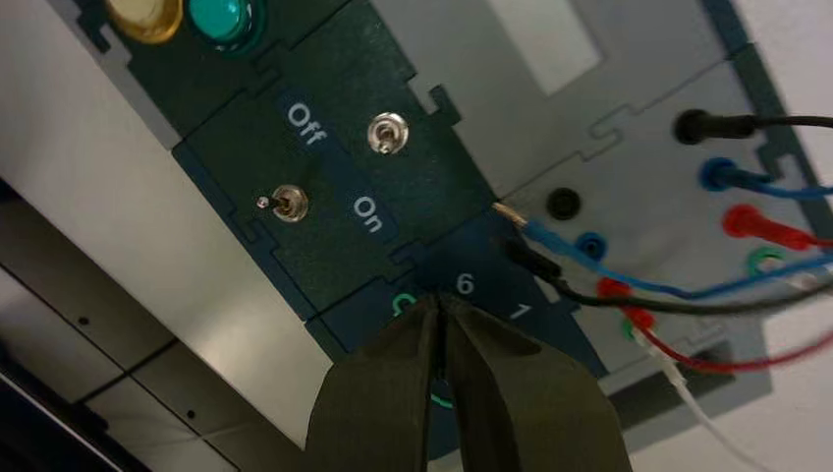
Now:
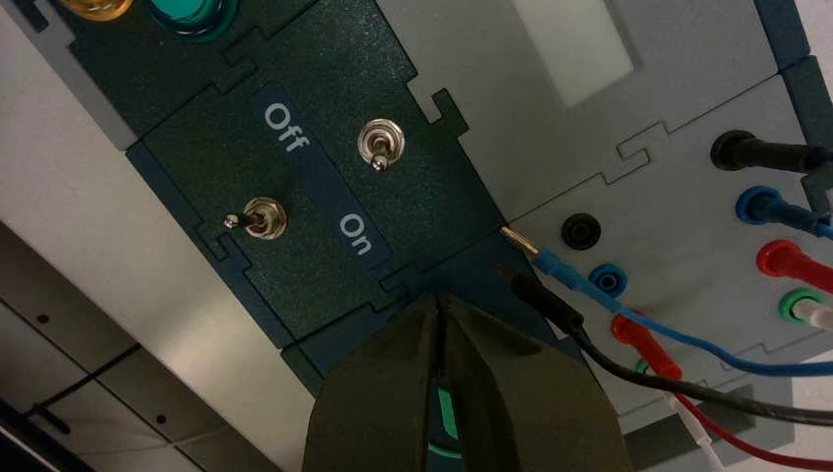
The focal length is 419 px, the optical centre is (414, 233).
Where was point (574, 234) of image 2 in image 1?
[558, 206]
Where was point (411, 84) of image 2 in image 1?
[411, 82]
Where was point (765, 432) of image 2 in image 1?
[744, 383]
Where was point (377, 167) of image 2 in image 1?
[384, 154]
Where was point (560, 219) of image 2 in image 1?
[545, 194]
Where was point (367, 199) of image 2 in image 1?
[377, 182]
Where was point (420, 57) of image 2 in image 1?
[419, 59]
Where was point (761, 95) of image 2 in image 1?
[712, 79]
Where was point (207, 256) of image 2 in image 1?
[240, 239]
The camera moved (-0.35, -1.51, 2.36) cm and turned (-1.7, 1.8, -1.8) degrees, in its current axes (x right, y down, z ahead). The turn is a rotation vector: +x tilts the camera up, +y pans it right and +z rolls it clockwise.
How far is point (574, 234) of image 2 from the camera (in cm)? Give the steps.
Match in image 1: (558, 206)
Lens distortion: small
Corrected for the turn = (558, 206) rotated by (1.7, -1.8, 1.8) degrees = (545, 198)
Parallax in y = 198 - 234 = -36 px
Pixels from centre = 198 - 233 = -35 px
Depth = (focal length * move down - pixels from centre * move ahead) / parallax = (419 * (-1.51) - (-35) * 2.36) / (-36) = (-632.69 - (-82.6)) / (-36) = -550.09 / (-36) = 15.3 cm
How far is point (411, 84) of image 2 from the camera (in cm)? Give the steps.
Match in image 1: (411, 82)
Lens distortion: small
Corrected for the turn = (411, 82) rotated by (1.7, -1.8, 1.8) degrees = (403, 67)
Parallax in y = 67 - 84 = -17 px
Pixels from centre = 67 - 233 = -166 px
Depth = (focal length * move down - pixels from centre * move ahead) / parallax = (419 * (-1.51) - (-166) * 2.36) / (-17) = (-632.69 - (-391.76)) / (-17) = -240.93 / (-17) = 14.2 cm
